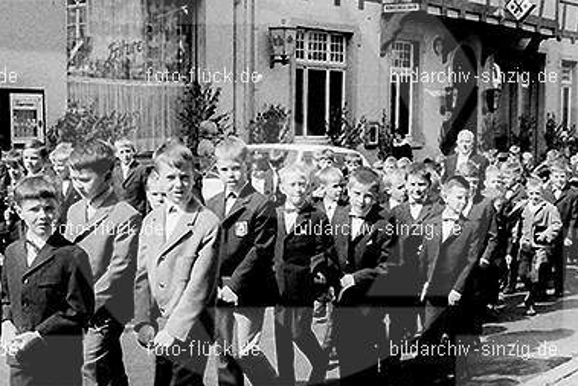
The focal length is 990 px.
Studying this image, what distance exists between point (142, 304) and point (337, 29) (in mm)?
14489

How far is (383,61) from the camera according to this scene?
20967 millimetres

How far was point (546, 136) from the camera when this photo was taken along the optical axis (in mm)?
27103

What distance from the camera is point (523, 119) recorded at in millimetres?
26488

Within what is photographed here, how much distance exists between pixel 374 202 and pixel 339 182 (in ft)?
1.05

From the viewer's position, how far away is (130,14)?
15.6 metres

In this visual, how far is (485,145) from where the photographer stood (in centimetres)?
2487

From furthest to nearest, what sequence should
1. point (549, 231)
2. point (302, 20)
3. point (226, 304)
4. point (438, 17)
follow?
point (438, 17) > point (302, 20) > point (549, 231) > point (226, 304)

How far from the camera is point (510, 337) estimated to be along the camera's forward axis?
31.6ft

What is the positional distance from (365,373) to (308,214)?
1169mm

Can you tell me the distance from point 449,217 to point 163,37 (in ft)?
32.2

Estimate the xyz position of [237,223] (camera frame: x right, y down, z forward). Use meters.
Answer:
(-0.33, 0.19, 6.19)

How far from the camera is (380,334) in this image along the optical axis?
717 cm

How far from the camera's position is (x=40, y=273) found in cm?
457

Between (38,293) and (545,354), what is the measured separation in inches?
216

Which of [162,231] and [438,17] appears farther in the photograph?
[438,17]

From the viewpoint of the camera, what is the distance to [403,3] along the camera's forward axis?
20.5 meters

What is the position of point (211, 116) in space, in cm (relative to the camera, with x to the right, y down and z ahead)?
(-131, -128, 1668)

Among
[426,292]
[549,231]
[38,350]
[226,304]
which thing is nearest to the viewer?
[38,350]

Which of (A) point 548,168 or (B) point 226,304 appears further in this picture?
(A) point 548,168

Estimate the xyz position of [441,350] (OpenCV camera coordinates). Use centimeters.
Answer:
(114, 117, 735)

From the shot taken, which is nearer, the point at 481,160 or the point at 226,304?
the point at 226,304

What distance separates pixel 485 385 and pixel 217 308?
8.60 feet
